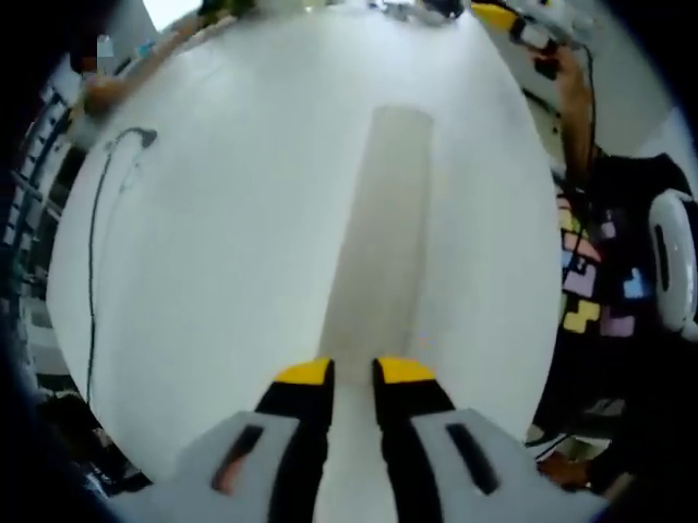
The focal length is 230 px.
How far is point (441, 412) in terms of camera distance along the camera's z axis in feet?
0.203

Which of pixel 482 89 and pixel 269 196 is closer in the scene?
pixel 269 196

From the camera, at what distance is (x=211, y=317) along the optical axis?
159mm

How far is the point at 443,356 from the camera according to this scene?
151mm

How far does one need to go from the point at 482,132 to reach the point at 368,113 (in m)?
0.137

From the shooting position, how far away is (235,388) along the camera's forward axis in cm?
14.5

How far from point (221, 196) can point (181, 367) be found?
0.170 meters

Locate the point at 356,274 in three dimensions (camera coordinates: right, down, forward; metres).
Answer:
(0.001, 0.011, 0.154)

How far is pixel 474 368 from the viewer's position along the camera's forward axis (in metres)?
0.148

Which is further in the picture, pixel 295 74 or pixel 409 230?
pixel 295 74

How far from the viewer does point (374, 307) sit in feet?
0.487

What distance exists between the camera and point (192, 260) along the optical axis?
0.564 feet

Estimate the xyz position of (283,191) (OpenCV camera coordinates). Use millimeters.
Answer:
(-63, -59, 186)

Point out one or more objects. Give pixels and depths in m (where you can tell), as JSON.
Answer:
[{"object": "black cable", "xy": [92, 271]}, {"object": "white table", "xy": [218, 271], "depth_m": 0.169}]

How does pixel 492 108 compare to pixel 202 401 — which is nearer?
pixel 202 401

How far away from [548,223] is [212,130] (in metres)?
0.413

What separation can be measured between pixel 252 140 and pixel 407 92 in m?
0.194

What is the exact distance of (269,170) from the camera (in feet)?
0.631
